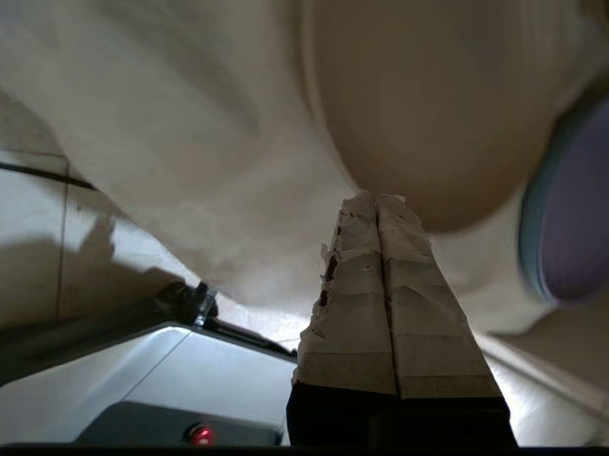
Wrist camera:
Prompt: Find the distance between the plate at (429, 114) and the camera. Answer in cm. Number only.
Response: 23.8

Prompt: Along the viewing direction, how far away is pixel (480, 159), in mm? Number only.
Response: 264

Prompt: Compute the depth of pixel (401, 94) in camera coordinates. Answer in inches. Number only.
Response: 8.9

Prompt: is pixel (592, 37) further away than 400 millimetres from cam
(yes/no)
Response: No.

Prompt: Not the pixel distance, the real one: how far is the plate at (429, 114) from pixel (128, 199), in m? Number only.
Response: 0.197

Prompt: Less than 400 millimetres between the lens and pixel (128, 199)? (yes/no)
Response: Yes.

